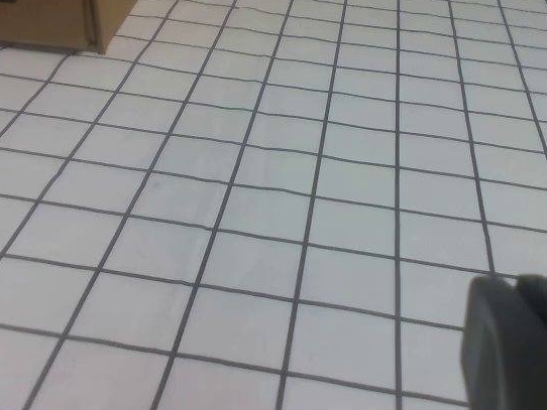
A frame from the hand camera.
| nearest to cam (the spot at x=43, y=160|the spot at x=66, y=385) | the spot at x=66, y=385 |
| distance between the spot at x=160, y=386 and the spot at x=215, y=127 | 19 centimetres |
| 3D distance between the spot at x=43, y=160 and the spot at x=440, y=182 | 23 centimetres |
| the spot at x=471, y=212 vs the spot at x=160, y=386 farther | the spot at x=471, y=212 |
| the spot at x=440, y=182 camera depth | 36 centimetres |
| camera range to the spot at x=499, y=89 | 45 centimetres |
